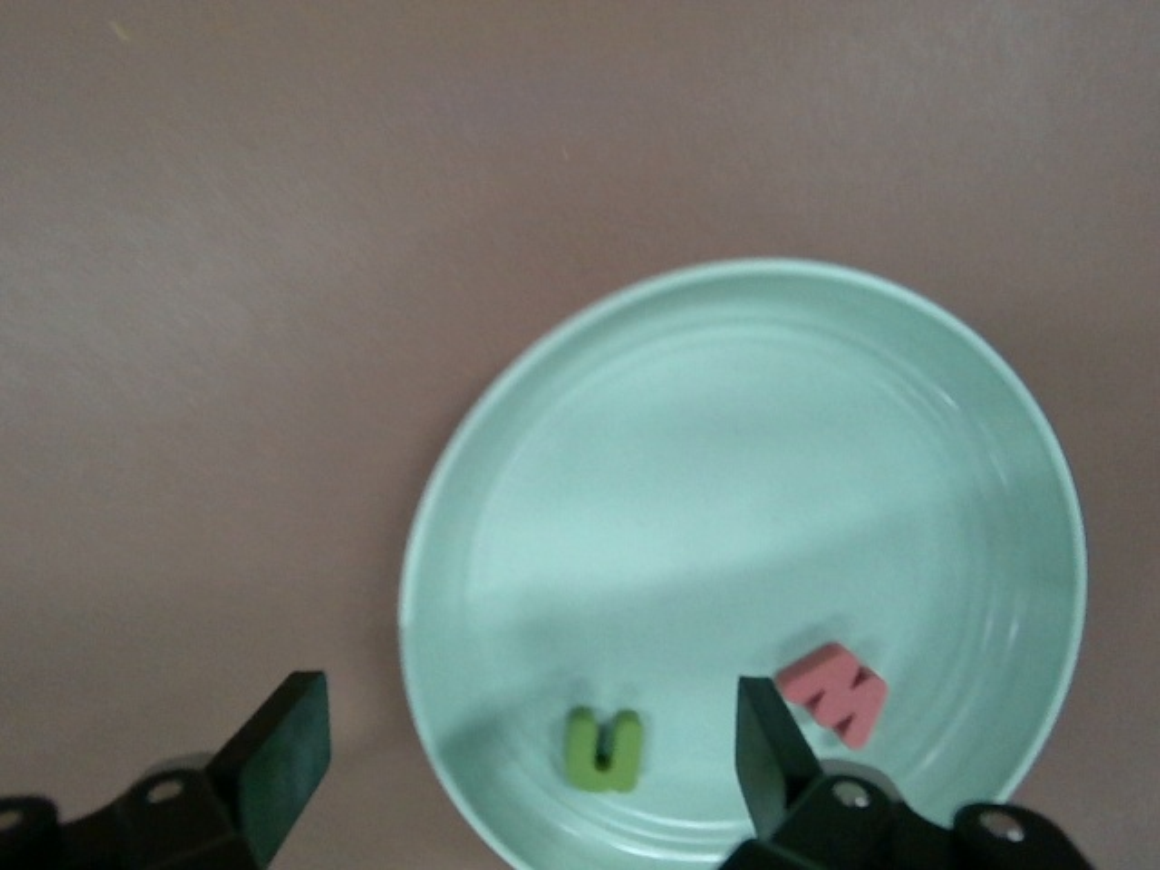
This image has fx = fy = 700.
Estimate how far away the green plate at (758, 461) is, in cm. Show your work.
True size ≈ 19.4 cm
Edge pixels: (401, 622), (1075, 497)
Apparent size = sqrt((1075 - 401)^2 + (622 - 497)^2) = 685 px
Depth = focal length * true size / apparent size = 700 * 19.4 / 685 = 19.8 cm
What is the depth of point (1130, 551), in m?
0.23
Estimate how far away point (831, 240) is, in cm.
21.0
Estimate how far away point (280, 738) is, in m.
0.13
